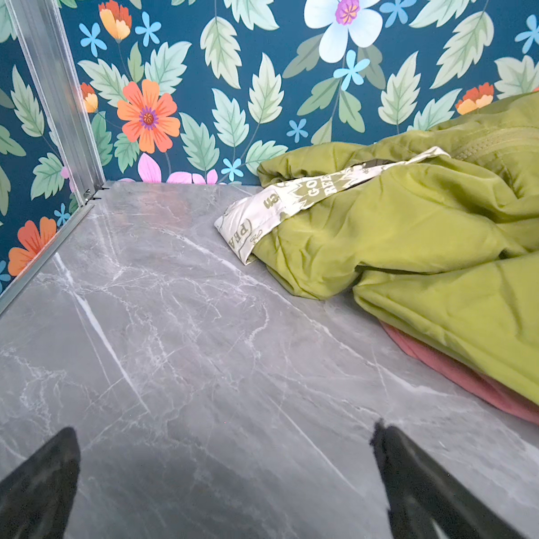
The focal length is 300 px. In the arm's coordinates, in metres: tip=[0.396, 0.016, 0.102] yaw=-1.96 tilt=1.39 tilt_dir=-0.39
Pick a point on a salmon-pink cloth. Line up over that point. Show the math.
Salmon-pink cloth: at (474, 382)
Where the gripper would land: (233, 538)
Error right in the image ≈ 0.155 m
Error up in the image ≈ 0.067 m
Image right, in the arm's axes = (cos(yaw), sin(yaw)) = (cos(-1.96), sin(-1.96)) = (-0.379, -0.925)
Image up, in the arm's axes = (-sin(yaw), cos(yaw)) = (0.925, -0.379)
Move = error right * image right + error up * image up = 0.155 * (-0.379, -0.925) + 0.067 * (0.925, -0.379) = (0.003, -0.169) m
New position = tip + move = (0.396, 0.016) + (0.003, -0.169) = (0.399, -0.153) m
Length of the move = sqrt(0.003^2 + (-0.169)^2) = 0.169 m
Already lined up (within 0.02 m)? 0.169 >= 0.02, so no
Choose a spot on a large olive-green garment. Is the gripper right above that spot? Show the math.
Large olive-green garment: at (442, 238)
Where the gripper would land: (233, 538)
Error right in the image ≈ 0.151 m
Error up in the image ≈ 0.135 m
Image right, in the arm's axes = (cos(yaw), sin(yaw)) = (cos(-1.96), sin(-1.96)) = (-0.379, -0.925)
Image up, in the arm's axes = (-sin(yaw), cos(yaw)) = (0.925, -0.379)
Move = error right * image right + error up * image up = 0.151 * (-0.379, -0.925) + 0.135 * (0.925, -0.379) = (0.068, -0.191) m
New position = tip + move = (0.396, 0.016) + (0.068, -0.191) = (0.464, -0.175) m
Length of the move = sqrt(0.068^2 + (-0.191)^2) = 0.203 m
Lined up (within 0.02 m)? 0.203 >= 0.02, so no
